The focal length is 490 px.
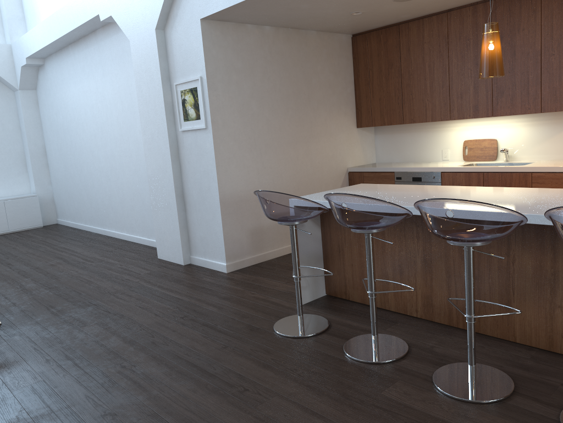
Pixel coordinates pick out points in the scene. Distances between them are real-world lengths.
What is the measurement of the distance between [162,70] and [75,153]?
3.77 m

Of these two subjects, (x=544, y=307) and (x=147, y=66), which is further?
(x=147, y=66)

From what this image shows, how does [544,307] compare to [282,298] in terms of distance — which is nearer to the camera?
[544,307]

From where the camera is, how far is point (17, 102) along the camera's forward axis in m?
9.11

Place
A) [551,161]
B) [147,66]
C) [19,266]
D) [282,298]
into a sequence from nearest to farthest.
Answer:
[282,298]
[551,161]
[147,66]
[19,266]

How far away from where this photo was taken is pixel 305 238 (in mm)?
3897

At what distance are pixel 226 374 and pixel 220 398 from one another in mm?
258

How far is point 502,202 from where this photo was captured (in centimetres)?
287

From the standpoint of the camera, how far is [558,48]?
14.6ft

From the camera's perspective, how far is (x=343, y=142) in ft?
20.1

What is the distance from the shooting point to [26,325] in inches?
158

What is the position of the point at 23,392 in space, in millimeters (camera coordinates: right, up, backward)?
(-1517, -1067, -2871)

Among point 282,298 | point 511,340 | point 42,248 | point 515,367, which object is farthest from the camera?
point 42,248

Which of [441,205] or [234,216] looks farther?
[234,216]

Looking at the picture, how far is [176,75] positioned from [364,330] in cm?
330

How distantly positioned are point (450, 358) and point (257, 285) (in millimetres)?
2072

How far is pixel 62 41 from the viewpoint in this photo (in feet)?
24.0

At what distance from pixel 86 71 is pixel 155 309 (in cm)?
471

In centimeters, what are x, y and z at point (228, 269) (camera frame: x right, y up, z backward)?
(-55, -60, -503)

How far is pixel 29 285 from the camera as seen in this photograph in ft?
17.1

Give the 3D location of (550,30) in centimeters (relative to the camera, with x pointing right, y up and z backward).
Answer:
(246, 165, -446)

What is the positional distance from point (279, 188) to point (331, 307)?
1.98 meters

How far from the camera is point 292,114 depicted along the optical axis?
5.52 metres
